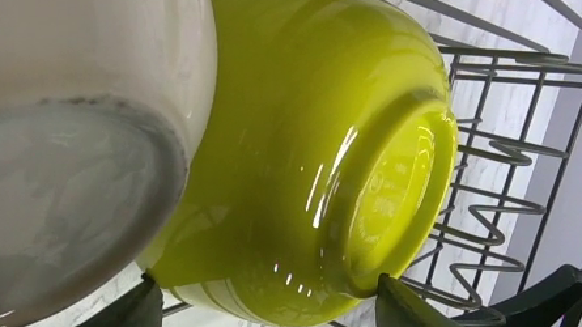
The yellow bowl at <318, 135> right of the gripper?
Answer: yes
